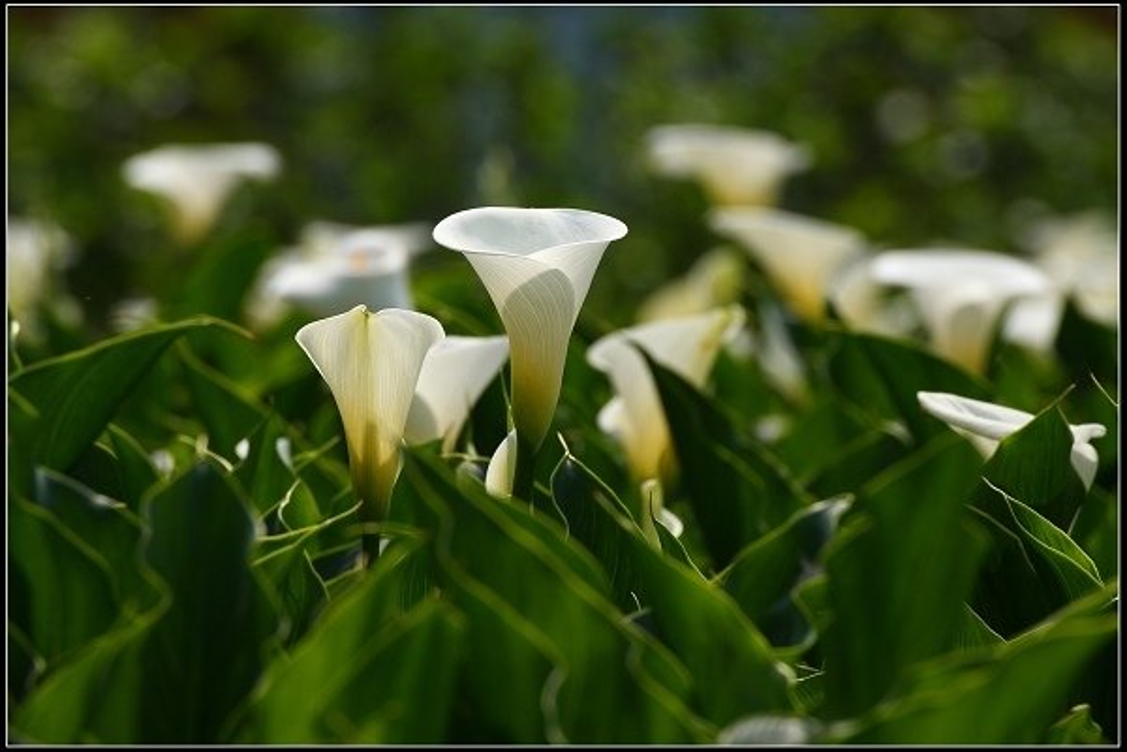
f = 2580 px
How far is it from the green leaf at 992,687 over to the broad green leaf at 558,608? Roughly is fine. Tell me briefly. Answer: The distance is about 0.2 meters.
